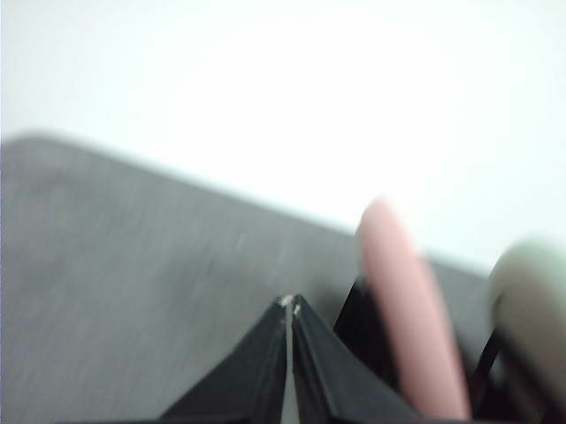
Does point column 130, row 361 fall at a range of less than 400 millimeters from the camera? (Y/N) Y
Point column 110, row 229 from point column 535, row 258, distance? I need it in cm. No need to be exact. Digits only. 44
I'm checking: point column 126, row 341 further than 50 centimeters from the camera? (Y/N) N
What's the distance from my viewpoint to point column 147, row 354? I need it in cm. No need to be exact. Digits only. 32
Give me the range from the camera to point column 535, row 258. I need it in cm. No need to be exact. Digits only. 35
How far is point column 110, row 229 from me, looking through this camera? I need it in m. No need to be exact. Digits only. 0.47
